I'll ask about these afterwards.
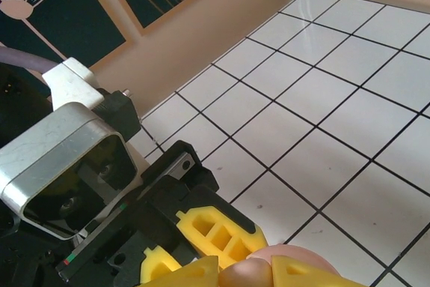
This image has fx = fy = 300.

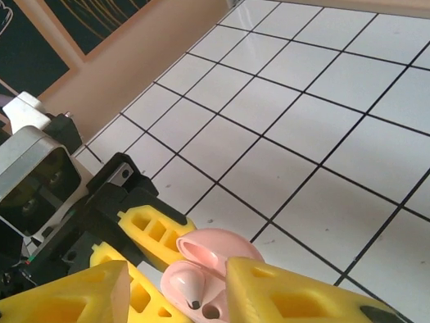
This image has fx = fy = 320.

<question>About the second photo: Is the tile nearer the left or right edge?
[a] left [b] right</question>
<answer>b</answer>
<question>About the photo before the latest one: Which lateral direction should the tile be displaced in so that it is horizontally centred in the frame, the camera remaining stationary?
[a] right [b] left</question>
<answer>b</answer>
